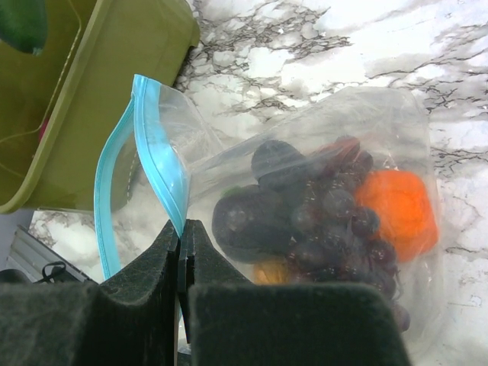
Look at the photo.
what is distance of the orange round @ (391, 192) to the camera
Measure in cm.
24.6 centimetres.
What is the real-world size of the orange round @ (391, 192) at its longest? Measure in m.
Somewhere around 0.070 metres.
